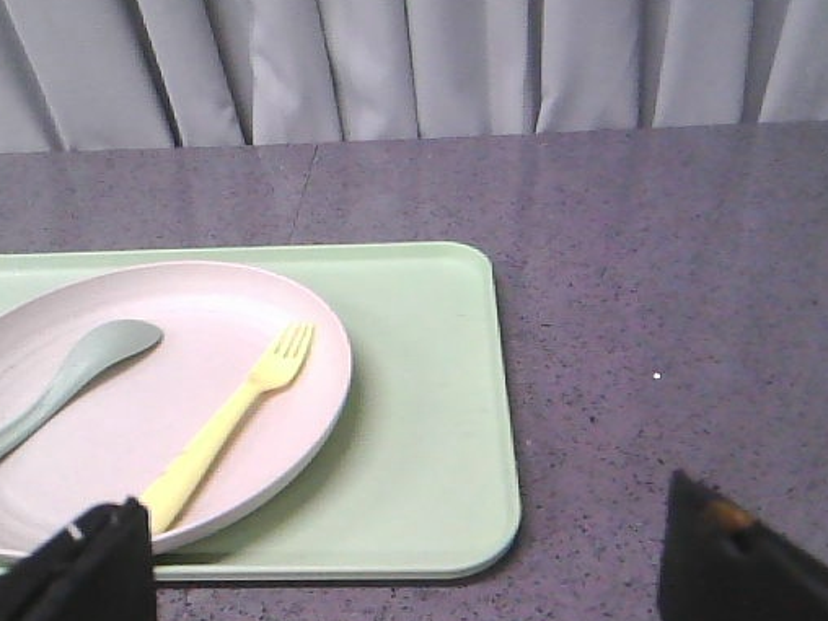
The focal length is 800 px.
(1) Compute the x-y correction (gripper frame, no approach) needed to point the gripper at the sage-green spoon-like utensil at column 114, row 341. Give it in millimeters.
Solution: 160 millimeters to the left and 94 millimeters down
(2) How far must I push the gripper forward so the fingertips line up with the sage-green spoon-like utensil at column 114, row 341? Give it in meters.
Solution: 0.329 meters
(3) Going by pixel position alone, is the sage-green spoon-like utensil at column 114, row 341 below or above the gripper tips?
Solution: above
